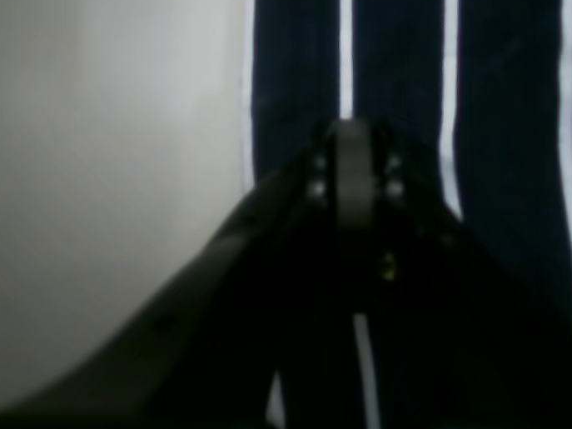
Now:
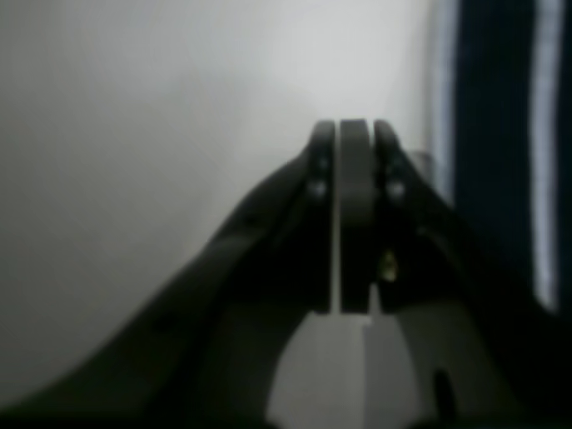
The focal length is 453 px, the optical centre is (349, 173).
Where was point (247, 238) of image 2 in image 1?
on the gripper
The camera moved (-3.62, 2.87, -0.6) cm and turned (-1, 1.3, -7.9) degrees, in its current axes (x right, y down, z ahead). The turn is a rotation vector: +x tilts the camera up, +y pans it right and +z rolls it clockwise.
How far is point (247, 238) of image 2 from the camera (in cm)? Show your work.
Match in image 1: it moves with the camera, so can't triangulate
Depth ≈ 7.4 cm
